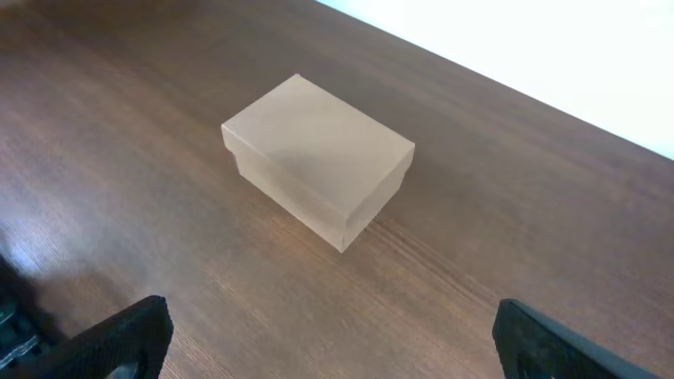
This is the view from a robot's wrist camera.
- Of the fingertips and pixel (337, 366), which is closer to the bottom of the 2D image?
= pixel (337, 366)
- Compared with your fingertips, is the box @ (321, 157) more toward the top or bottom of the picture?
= top
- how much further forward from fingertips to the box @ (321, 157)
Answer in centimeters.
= 30.2
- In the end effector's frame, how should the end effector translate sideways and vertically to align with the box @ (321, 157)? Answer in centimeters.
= 1.6 left / 6.0 down
